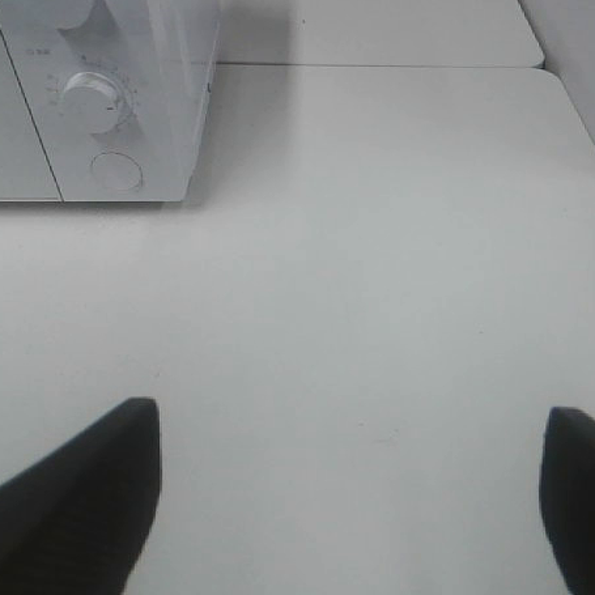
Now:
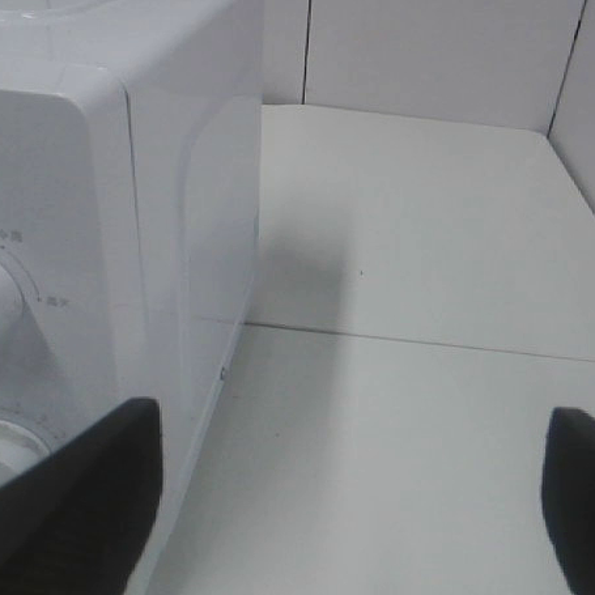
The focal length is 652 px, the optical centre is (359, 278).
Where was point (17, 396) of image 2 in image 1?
[99, 55]
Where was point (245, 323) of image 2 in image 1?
[218, 62]
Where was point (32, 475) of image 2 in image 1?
on the gripper
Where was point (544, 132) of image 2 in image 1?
out of view
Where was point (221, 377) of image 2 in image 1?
[208, 89]
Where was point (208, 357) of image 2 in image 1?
[198, 66]
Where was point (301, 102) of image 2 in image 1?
out of view
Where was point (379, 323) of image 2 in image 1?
[320, 55]
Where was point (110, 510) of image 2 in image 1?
on the gripper
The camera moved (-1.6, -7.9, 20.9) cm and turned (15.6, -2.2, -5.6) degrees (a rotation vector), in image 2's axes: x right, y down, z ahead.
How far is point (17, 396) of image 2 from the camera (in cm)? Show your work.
Match in image 1: (99, 55)
Lens distortion: small
With the camera's turn undone = (99, 55) rotated by (-15.6, 2.2, 5.6) degrees = (154, 221)
Disparity in y = 221 - 396 = -175 px
Pixels from centre = 221 - 278 = -57 px
Depth = (focal length * move down - pixels from centre * move ahead) / disparity = (652 * (-7.9) - (-57) * 20.9) / (-175) = (-5150.8 - (-1191.3)) / (-175) = -3959.5 / (-175) = 22.6 cm
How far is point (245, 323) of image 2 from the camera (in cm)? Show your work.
Match in image 1: (218, 62)
Lens distortion: small
With the camera's turn undone = (218, 62) rotated by (-15.6, 2.2, 5.6) degrees = (263, 237)
Disparity in y = 237 - 323 = -86 px
Pixels from centre = 237 - 278 = -41 px
Depth = (focal length * move down - pixels from centre * move ahead) / disparity = (652 * (-7.9) - (-41) * 20.9) / (-86) = (-5150.8 - (-856.9)) / (-86) = -4293.9 / (-86) = 49.9 cm
